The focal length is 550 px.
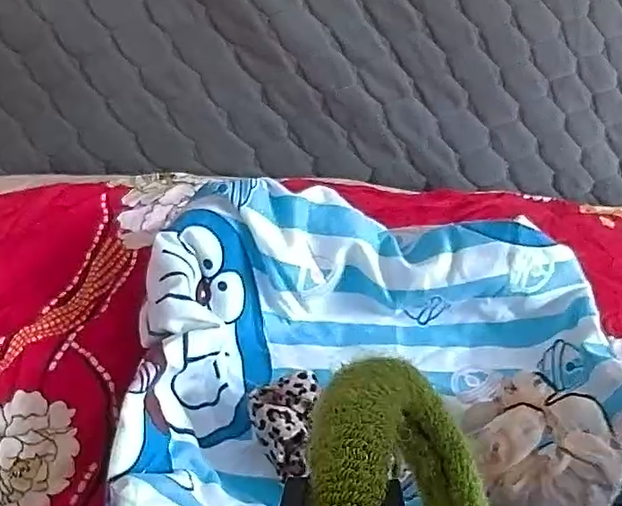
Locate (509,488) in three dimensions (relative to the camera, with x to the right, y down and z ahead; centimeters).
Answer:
(9.8, 11.4, 24.3)

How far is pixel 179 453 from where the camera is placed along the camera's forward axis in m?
0.27

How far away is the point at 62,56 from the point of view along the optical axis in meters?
0.52

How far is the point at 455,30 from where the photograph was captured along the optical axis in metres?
0.56

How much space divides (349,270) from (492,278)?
0.10 m

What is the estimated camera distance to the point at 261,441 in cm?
27.2

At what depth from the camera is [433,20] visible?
1.815 ft

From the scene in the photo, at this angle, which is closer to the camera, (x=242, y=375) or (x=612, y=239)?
(x=242, y=375)

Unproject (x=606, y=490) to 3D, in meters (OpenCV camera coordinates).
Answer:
(0.145, 0.112, 0.225)

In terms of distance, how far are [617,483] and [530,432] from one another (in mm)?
54

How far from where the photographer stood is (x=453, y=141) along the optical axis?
0.61 meters

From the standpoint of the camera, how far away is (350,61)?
56.4 centimetres

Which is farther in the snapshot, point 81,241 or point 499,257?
point 81,241

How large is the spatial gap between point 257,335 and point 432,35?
15.28 inches

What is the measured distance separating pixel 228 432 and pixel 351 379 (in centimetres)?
19.9

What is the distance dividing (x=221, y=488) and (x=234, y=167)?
0.40 metres

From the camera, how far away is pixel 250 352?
1.173ft

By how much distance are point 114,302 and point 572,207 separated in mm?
475

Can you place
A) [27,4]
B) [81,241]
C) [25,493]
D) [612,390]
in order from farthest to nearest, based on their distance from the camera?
[27,4] > [81,241] > [612,390] > [25,493]

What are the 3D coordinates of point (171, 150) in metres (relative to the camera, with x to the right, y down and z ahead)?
(-0.151, -0.114, 0.583)

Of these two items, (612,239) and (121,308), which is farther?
(612,239)

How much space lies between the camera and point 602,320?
41.2 centimetres

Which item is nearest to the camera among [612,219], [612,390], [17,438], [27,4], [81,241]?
[17,438]
